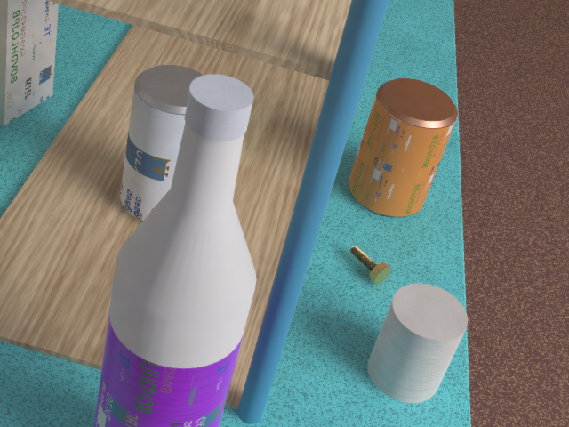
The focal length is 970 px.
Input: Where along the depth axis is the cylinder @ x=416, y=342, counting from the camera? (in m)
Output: 0.692 meters
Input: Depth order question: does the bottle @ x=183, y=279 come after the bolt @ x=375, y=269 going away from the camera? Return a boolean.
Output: false
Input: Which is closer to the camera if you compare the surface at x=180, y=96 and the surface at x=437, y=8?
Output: the surface at x=180, y=96
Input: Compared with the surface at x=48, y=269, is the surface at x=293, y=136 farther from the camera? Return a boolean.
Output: true
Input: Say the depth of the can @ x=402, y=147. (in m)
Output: 0.844 meters
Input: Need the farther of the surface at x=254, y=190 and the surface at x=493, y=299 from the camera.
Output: the surface at x=493, y=299
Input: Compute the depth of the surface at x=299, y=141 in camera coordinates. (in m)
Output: 0.952 meters
